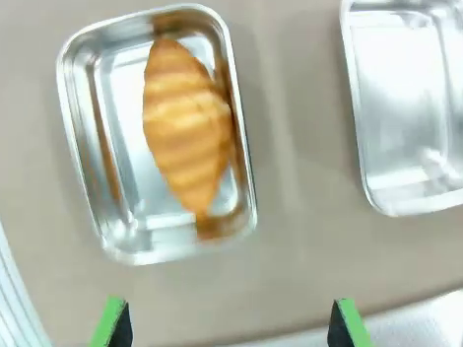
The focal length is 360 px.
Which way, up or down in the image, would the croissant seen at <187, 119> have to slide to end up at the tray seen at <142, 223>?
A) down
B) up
A)

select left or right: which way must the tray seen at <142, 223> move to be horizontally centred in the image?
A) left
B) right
B)

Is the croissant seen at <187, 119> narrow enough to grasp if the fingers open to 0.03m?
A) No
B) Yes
A)

